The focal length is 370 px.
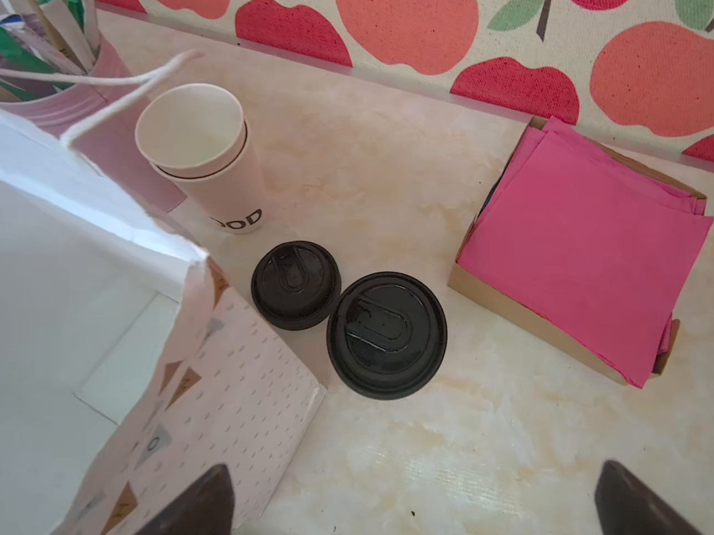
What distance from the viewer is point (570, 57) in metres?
0.429

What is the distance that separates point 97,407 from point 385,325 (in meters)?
0.298

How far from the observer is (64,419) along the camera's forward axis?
0.385 metres

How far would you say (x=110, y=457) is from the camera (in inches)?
5.09

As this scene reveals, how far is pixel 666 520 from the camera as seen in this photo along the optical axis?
0.207ft

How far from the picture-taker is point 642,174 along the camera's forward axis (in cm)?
37.2

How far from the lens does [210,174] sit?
0.340 metres

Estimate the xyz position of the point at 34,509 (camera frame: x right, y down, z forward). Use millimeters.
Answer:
(-266, 191, 359)

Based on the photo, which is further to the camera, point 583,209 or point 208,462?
point 583,209

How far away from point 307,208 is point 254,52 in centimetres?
26.2

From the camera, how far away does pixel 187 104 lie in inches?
14.41

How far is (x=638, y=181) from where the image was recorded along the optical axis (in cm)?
37.0

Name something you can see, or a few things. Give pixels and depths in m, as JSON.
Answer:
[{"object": "stacked white cups", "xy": [214, 184], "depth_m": 0.351}, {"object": "gift bag", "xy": [222, 402], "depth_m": 0.191}]

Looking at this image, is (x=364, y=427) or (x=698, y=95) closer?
(x=364, y=427)

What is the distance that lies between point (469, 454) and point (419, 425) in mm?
51

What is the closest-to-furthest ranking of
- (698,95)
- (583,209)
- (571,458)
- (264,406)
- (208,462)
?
1. (208,462)
2. (264,406)
3. (571,458)
4. (583,209)
5. (698,95)

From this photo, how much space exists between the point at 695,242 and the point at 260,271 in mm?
440

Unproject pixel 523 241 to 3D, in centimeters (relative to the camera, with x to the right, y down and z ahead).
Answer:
(17.0, -2.4, 35.7)
